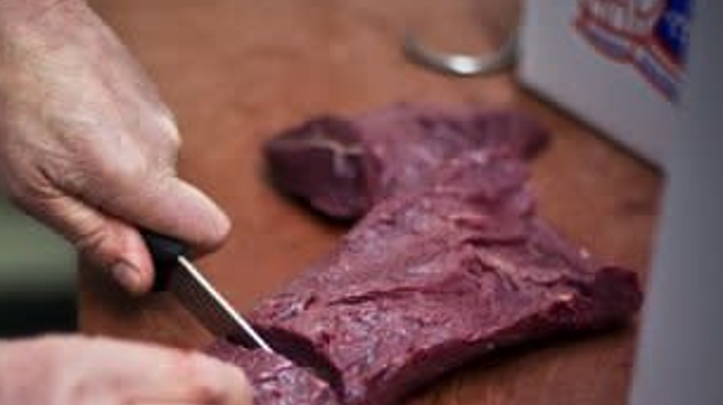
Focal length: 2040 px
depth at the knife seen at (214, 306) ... 87.9 cm.
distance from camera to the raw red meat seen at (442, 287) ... 88.5 cm.
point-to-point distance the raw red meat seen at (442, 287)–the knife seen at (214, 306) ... 9.9 cm.
